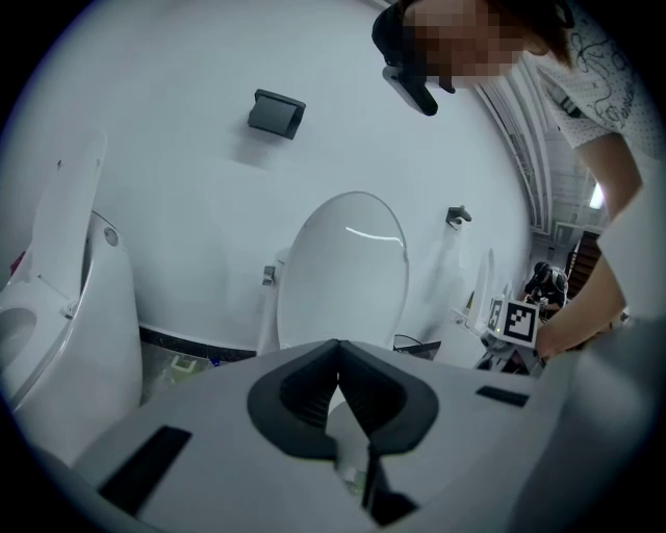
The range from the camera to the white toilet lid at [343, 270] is 0.364 meters.
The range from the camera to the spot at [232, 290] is 0.541 meters.
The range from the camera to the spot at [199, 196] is 0.421 meters.
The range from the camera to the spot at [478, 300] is 0.721 meters.
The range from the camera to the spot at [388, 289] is 0.418 meters.
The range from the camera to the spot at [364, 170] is 0.602 meters.
